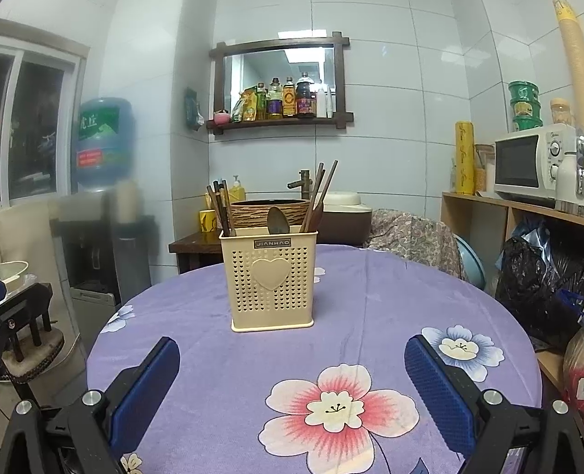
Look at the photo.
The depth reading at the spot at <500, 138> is 87 cm.
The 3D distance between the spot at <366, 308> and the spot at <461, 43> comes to 170 cm.
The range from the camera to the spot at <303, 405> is 27 cm.
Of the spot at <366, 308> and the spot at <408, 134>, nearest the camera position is the spot at <366, 308>.
